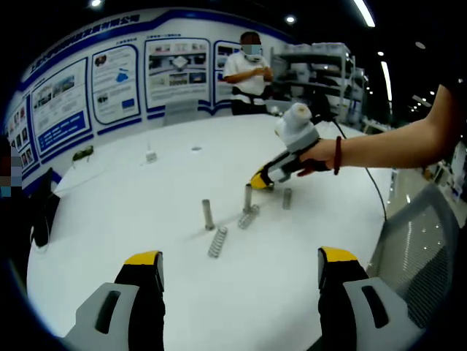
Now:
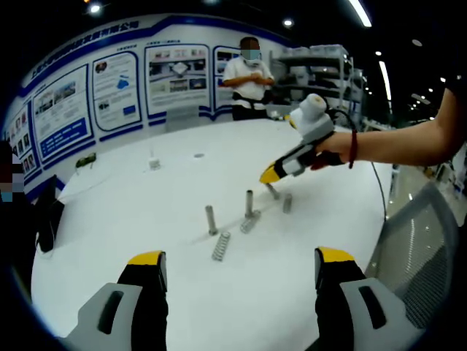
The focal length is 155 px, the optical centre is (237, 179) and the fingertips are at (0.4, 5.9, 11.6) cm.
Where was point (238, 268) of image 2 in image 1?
[236, 265]
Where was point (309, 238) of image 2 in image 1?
[308, 236]
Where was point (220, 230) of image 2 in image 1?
[217, 225]
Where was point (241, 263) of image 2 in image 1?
[238, 260]
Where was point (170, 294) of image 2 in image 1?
[166, 293]
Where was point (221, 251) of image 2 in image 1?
[217, 247]
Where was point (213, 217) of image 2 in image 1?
[210, 211]
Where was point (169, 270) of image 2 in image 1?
[166, 269]
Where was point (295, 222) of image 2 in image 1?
[294, 220]
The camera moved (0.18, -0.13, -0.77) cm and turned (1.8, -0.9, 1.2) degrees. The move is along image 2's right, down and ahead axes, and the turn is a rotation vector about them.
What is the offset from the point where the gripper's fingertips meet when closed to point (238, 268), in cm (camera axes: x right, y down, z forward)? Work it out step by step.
Match in image 1: (236, 265)
Lens distortion: too large to triangulate
Depth by eye ≈ 20.0 cm
Right of the camera ≈ 0.2 cm
Down from the camera ≈ 13.0 cm
Offset = (right, down, depth) − fingertips = (0.2, 13.0, 20.0) − (0.4, 5.9, 11.6) = (-0.2, 7.1, 8.4) cm
Between the fingers? no
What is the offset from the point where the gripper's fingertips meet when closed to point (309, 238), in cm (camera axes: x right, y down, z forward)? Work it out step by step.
Match in image 1: (308, 236)
Lens distortion: too large to triangulate
Depth by eye ≈ 23.9 cm
Right of the camera ≈ 12.8 cm
Down from the camera ≈ 10.4 cm
Offset = (right, down, depth) − fingertips = (12.8, 10.4, 23.9) − (0.4, 5.9, 11.6) = (12.4, 4.5, 12.3) cm
Between the fingers? no
